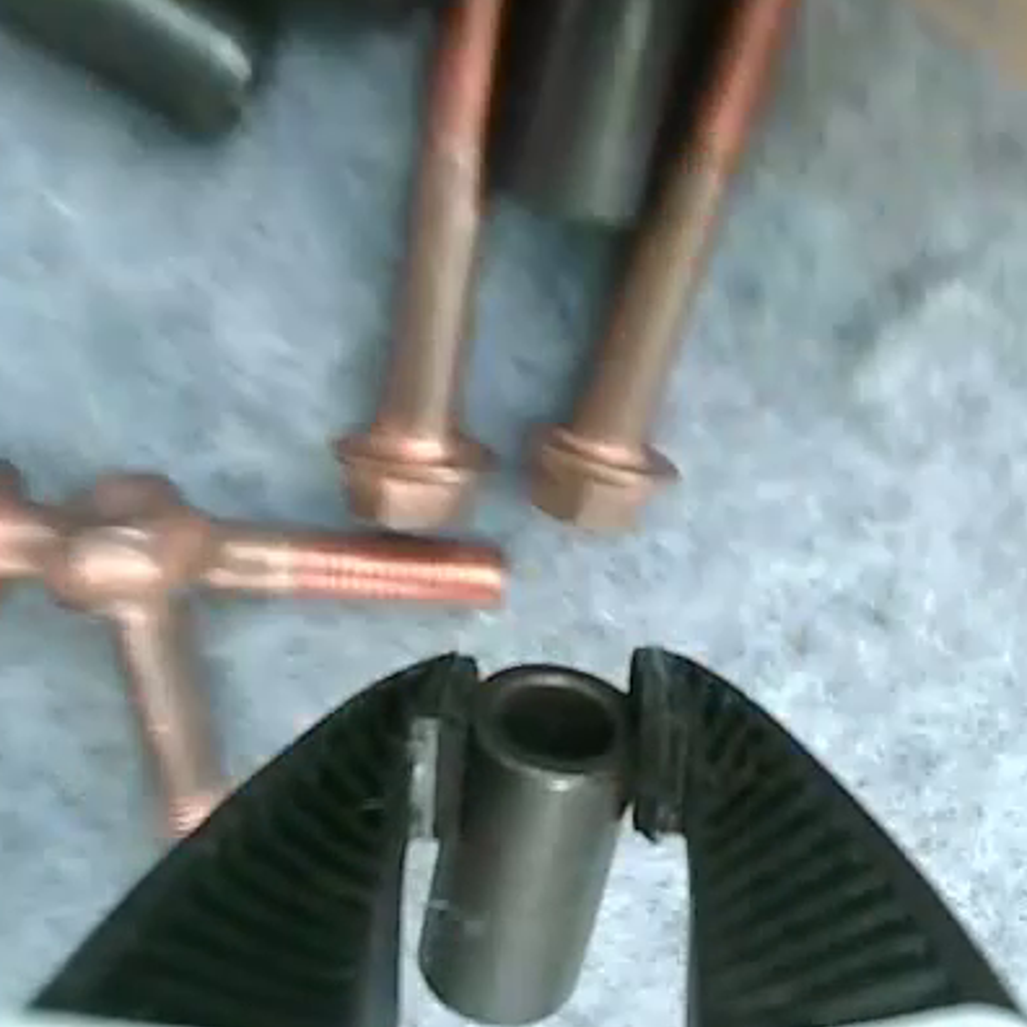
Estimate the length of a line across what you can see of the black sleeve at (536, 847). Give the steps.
Real size ≈ 1.8 cm
Edges: (435, 831), (609, 860)
Size in pixels = sqrt((609 - 435)^2 + (860 - 831)^2) = 176 px
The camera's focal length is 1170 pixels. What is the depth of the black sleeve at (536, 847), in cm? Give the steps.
Depth = focal length * real size / size in pixels = 1170 * 1.8 / 176 = 12.0 cm
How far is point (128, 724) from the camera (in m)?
0.168
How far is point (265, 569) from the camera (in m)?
0.151
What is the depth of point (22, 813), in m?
0.172
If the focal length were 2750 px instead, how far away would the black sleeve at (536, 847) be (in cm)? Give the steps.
Depth = focal length * real size / size in pixels = 2750 * 1.8 / 176 = 28.1 cm
